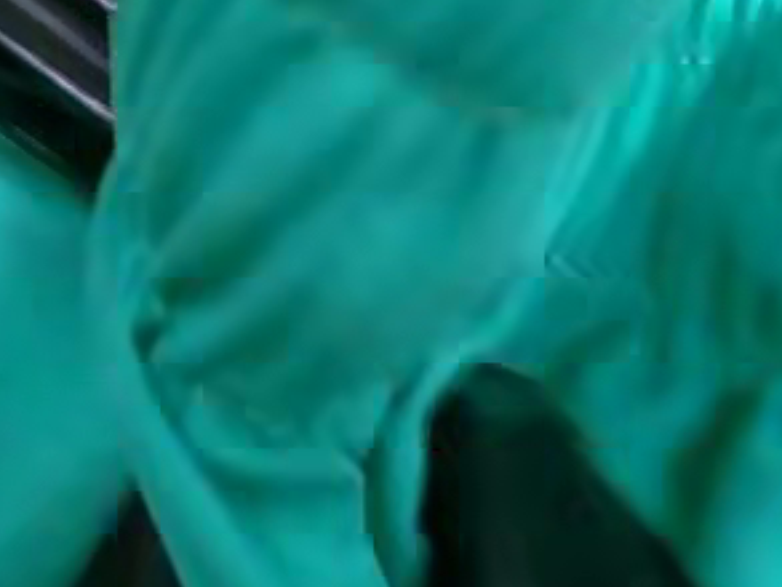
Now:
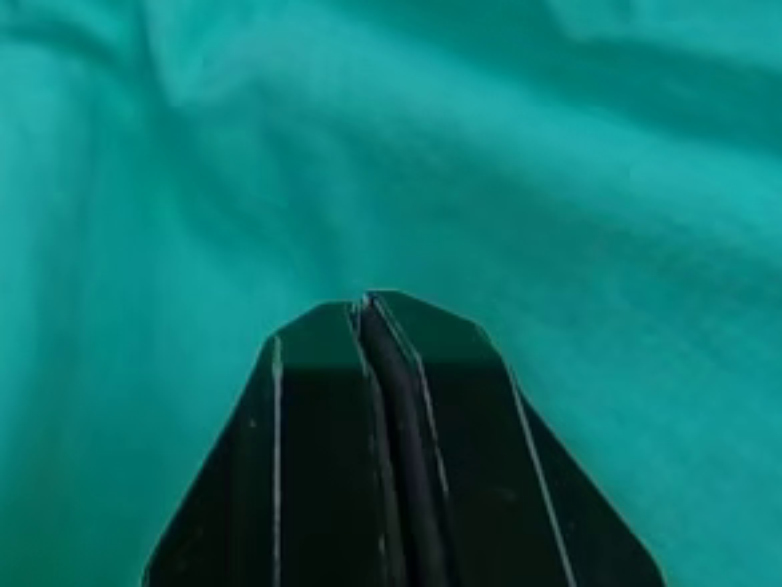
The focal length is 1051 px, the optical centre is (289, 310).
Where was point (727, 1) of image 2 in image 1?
out of view
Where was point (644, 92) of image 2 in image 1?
out of view
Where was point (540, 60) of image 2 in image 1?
out of view
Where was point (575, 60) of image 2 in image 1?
out of view
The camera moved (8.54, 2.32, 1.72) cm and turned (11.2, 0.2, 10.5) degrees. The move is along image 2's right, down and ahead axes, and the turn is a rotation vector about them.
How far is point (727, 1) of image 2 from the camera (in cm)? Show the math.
Same point in image 1: out of view, so can't triangulate
Depth by eye ≈ 10.0 cm
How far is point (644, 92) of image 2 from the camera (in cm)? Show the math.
Same point in image 1: out of view, so can't triangulate
Depth by eye ≈ 10.0 cm
